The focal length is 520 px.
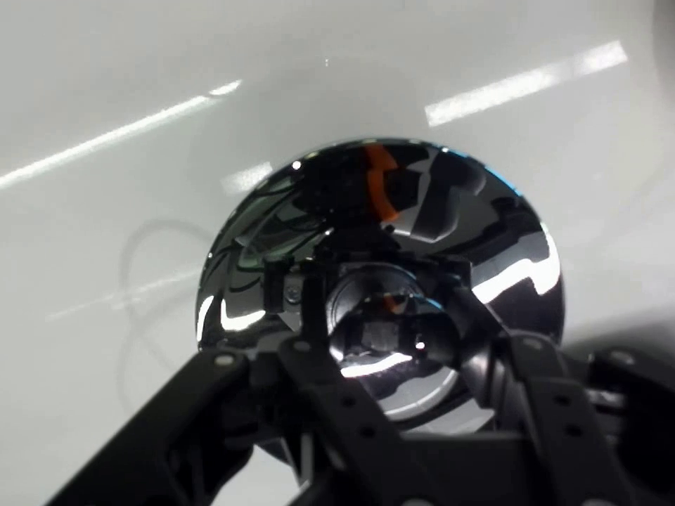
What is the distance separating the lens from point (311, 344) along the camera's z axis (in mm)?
128

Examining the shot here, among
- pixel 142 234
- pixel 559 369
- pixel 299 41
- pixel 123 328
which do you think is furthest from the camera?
pixel 123 328

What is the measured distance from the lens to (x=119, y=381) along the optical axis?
14.19 inches

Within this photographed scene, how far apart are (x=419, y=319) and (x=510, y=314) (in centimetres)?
4.4

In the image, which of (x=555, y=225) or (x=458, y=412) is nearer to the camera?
(x=458, y=412)

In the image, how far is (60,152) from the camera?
286 mm

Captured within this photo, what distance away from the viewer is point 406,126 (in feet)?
0.927

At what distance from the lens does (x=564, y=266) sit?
1.055ft

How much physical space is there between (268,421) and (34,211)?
0.845 feet

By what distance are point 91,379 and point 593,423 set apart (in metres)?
0.351

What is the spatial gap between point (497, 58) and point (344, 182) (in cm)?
14.3

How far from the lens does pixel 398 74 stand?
0.271 meters

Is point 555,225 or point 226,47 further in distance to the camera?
point 555,225

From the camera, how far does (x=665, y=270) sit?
0.324 metres

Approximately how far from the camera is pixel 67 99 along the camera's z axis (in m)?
0.273

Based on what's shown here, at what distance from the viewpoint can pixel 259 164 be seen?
291 millimetres

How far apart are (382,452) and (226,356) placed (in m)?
0.048

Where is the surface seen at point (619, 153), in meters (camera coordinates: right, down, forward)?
(0.150, -0.053, 0.291)

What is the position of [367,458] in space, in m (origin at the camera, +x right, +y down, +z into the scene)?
(0.005, 0.032, 0.082)

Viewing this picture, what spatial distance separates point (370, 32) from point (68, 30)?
0.156 metres

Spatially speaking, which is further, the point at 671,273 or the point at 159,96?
the point at 671,273

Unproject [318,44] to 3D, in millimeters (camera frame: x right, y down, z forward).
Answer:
(-10, -106, 264)

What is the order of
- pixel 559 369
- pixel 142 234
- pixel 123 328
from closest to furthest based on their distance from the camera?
pixel 559 369 < pixel 142 234 < pixel 123 328
